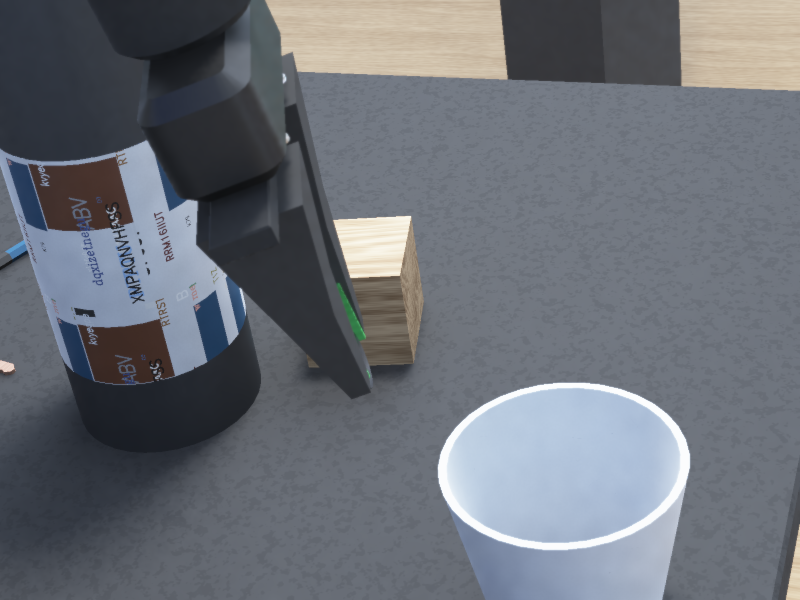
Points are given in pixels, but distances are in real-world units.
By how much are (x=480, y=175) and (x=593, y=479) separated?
1.015ft

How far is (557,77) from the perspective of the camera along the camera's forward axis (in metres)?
1.90

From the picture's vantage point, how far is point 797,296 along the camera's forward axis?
0.75 m

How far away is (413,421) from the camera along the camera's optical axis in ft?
2.32

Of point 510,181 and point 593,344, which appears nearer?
point 593,344

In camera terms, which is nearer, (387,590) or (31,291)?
(387,590)

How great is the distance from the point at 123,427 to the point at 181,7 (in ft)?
1.21

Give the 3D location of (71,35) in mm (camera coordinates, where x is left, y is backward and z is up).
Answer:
(126, -594, 101)

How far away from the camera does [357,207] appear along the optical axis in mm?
866

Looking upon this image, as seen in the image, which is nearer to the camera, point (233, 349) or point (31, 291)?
point (233, 349)

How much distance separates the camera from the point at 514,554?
528 millimetres

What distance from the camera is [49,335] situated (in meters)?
0.80

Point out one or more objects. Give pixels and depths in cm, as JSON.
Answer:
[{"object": "cup", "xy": [567, 493], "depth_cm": 60.9}]

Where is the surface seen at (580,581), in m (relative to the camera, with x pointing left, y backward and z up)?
(-0.062, -0.532, -0.097)

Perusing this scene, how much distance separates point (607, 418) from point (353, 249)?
0.19 meters

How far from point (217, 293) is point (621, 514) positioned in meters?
0.21

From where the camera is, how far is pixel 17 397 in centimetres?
76.1

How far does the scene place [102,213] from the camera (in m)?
0.64
